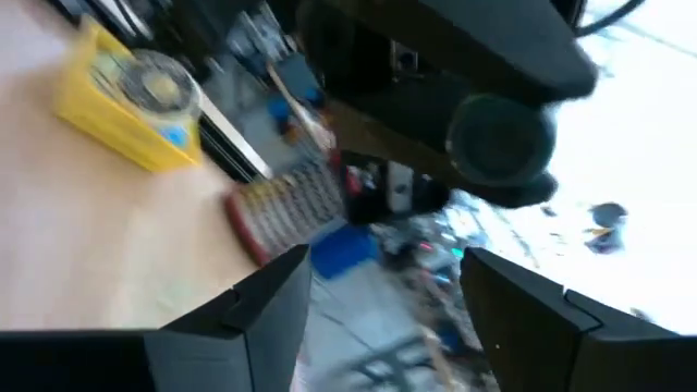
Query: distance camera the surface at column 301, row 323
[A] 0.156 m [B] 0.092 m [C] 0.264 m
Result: B
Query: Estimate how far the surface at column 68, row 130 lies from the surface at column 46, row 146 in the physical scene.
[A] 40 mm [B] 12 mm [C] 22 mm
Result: A
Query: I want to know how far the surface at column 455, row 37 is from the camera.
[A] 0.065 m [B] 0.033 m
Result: A
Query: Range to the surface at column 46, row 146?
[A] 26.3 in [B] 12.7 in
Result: B
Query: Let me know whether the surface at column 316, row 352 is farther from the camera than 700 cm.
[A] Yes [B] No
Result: B
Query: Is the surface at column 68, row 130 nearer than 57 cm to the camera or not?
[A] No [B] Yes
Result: B
